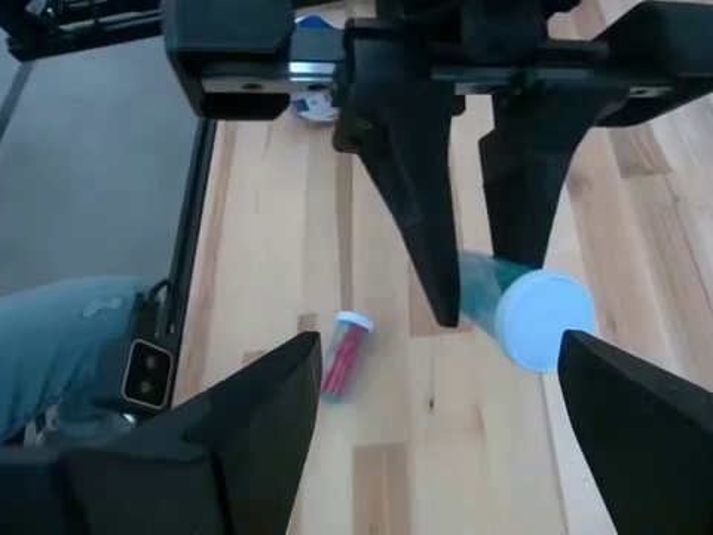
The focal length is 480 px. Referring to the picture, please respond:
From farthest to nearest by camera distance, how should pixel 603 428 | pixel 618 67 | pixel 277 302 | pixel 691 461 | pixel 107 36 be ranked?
pixel 107 36 > pixel 277 302 > pixel 618 67 > pixel 603 428 > pixel 691 461

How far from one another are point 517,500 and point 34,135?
212.1 cm

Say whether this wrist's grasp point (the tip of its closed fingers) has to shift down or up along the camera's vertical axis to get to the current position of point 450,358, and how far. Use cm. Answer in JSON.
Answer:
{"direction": "down", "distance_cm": 4.6}

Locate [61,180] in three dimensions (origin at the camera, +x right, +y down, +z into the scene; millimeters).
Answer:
(-994, -294, 1720)

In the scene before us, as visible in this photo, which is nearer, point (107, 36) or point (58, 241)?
point (107, 36)

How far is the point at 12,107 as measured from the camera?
1976mm

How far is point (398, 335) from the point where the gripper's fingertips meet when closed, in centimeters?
25.2

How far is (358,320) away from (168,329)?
166 mm

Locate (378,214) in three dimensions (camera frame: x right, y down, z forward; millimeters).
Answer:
(19, -44, 409)

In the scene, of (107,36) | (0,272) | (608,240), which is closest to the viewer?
(608,240)

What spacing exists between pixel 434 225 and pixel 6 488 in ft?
0.41

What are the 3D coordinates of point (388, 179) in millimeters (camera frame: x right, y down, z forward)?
(11, -30, 166)

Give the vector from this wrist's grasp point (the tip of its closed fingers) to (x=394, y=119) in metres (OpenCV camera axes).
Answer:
(-0.009, -0.062, 0.031)

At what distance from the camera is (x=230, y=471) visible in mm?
64

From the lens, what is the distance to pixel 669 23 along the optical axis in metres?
0.15

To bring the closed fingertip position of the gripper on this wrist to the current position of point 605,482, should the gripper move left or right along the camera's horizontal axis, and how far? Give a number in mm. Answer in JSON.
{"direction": "right", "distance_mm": 25}

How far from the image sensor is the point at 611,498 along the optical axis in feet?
0.27

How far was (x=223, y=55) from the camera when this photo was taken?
0.13 m

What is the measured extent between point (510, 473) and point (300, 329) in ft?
0.60

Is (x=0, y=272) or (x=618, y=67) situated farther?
(x=0, y=272)

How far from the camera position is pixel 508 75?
16.0 cm

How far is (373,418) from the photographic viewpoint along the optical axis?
33.5 cm

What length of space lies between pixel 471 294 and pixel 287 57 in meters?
0.09

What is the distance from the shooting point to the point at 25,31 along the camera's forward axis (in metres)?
0.59

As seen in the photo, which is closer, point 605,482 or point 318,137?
point 605,482

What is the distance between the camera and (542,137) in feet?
0.50

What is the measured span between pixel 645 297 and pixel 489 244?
0.12 meters
